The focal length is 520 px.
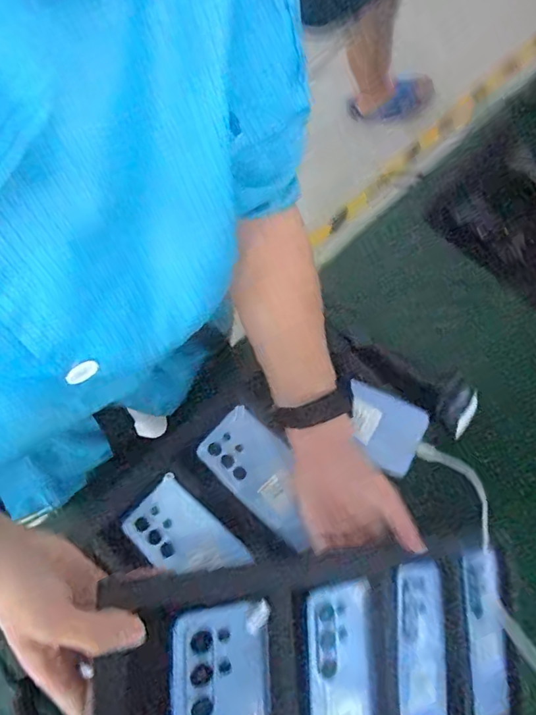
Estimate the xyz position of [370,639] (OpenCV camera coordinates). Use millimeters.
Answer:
(89, 244, 448)

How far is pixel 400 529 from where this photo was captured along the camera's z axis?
0.459 metres

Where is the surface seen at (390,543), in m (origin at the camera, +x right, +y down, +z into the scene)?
(0.127, 0.193, 0.538)

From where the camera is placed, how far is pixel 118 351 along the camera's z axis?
1.038 feet

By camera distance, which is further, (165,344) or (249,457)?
(249,457)

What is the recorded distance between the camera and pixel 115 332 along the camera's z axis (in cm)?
30.6

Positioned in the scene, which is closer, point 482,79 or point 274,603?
point 274,603

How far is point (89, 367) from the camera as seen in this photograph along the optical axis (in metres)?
0.306

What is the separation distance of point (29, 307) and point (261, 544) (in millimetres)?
403

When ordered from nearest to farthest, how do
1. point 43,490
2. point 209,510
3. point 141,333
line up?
1. point 141,333
2. point 43,490
3. point 209,510

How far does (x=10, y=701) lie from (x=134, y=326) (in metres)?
0.479

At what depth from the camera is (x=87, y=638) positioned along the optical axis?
1.055 feet

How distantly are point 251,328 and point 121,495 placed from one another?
265 mm

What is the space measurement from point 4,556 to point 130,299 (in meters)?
0.195

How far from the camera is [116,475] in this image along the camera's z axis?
22.98 inches

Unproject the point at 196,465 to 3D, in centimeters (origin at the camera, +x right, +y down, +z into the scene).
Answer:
(-8.2, 12.4, 59.6)

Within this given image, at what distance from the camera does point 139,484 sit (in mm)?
585

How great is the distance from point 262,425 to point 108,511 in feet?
0.635

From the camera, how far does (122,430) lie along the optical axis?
1.677ft

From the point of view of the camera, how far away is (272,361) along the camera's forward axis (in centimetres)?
45.7

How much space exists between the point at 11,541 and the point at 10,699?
31.8 cm

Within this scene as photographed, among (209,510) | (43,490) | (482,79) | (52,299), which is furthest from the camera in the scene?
(482,79)
